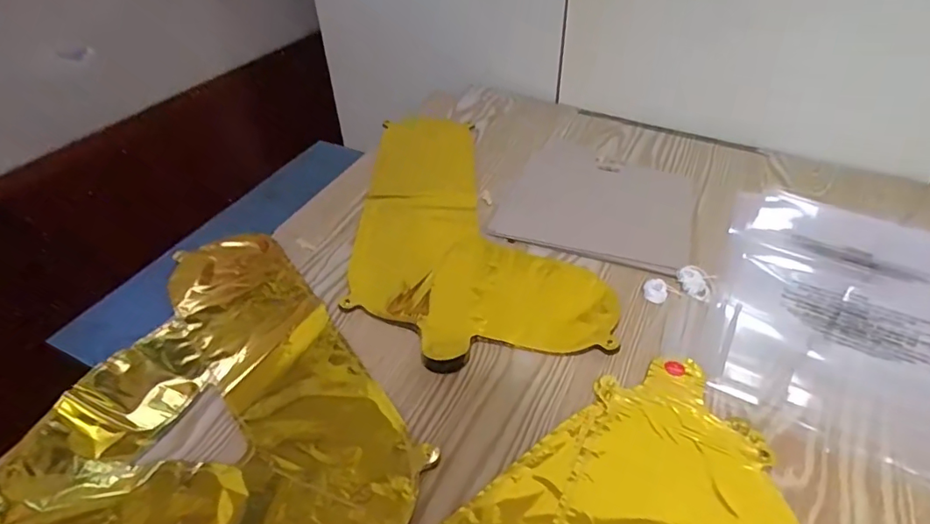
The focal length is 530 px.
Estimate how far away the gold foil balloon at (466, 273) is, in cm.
57.0
